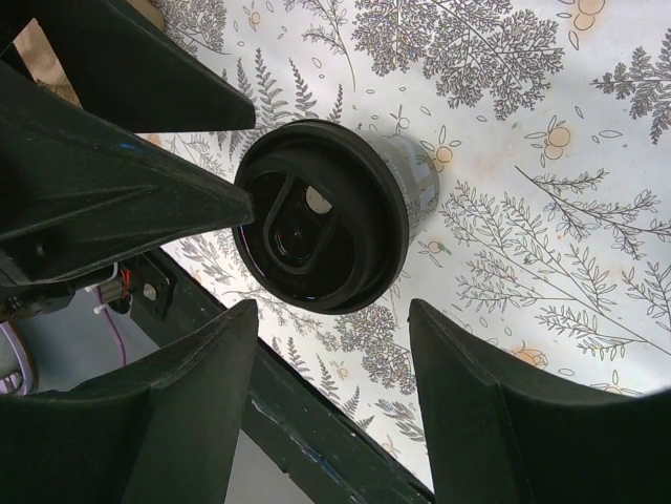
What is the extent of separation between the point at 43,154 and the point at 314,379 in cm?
29.0

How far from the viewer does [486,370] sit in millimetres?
85

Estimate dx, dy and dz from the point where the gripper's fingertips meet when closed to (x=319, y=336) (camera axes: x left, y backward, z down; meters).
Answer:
(0.013, -0.196, 0.048)

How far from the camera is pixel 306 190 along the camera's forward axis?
0.17m

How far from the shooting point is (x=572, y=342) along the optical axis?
0.24 m

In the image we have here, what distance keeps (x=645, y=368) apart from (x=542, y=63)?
17.1cm

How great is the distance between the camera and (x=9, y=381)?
2.352ft

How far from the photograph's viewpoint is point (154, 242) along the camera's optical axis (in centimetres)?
15.1

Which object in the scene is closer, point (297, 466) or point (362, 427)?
point (362, 427)

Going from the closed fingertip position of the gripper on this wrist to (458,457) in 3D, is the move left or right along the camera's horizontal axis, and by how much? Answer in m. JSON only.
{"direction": "right", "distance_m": 0.028}

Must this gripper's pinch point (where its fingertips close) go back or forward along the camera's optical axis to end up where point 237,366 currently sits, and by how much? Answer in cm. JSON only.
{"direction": "back", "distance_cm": 2.9}

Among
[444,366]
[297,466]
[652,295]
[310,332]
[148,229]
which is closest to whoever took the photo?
[444,366]

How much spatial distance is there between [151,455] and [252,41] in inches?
11.50

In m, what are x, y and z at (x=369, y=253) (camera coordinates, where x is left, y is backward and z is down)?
(-0.013, -0.161, -0.001)

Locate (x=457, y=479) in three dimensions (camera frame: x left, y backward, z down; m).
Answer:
(-0.027, -0.090, 0.049)

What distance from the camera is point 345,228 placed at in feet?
0.54

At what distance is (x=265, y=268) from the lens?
200 millimetres

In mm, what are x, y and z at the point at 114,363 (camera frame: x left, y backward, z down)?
(309, -572, 150)

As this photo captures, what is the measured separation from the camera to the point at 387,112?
25.5 centimetres

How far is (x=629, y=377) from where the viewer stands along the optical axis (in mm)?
228

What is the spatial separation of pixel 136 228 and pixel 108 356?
0.52 metres

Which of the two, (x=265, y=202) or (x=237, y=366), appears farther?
(x=265, y=202)

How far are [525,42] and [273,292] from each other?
178mm

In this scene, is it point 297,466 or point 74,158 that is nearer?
point 74,158

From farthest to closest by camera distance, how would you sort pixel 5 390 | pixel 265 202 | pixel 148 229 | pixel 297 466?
pixel 5 390 > pixel 297 466 > pixel 265 202 > pixel 148 229

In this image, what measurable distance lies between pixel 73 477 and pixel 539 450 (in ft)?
0.20

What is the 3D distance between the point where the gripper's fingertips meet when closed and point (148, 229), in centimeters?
7.3
